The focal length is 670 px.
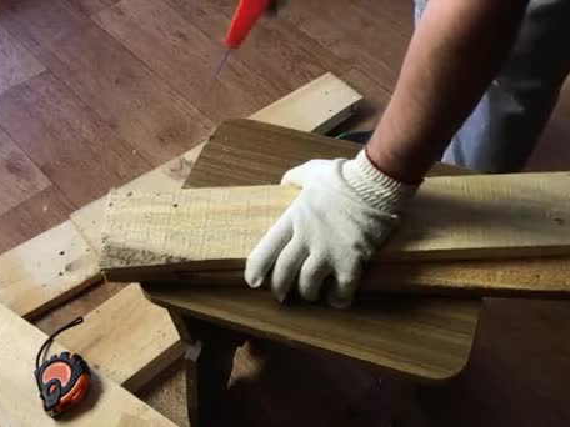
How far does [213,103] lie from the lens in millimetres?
1369

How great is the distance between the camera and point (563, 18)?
0.86 metres

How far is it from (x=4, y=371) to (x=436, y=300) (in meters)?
0.63

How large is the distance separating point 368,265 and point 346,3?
1.08m

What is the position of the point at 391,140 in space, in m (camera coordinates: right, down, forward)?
(0.10, -0.07, 0.60)

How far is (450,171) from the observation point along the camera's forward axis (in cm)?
77

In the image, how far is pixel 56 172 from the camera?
1249 mm

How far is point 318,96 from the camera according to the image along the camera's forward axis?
133cm

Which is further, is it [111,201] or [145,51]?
[145,51]

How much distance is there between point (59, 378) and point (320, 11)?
1.03 metres

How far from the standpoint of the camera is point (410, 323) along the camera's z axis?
641 mm

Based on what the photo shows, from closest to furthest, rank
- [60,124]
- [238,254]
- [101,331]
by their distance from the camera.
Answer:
[238,254], [101,331], [60,124]

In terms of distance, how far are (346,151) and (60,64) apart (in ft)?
2.88

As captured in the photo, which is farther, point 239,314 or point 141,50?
point 141,50

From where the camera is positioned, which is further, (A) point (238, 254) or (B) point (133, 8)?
(B) point (133, 8)

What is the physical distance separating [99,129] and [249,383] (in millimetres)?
606

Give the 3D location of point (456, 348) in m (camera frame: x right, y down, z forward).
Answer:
(0.16, 0.12, 0.62)

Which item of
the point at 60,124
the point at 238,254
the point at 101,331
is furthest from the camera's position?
the point at 60,124

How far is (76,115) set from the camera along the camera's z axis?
1.34 metres

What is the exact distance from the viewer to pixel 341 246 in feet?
2.05

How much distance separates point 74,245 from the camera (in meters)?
1.12

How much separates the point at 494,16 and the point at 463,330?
0.29 metres

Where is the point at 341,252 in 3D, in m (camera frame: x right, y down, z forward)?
(0.05, 0.04, 0.62)
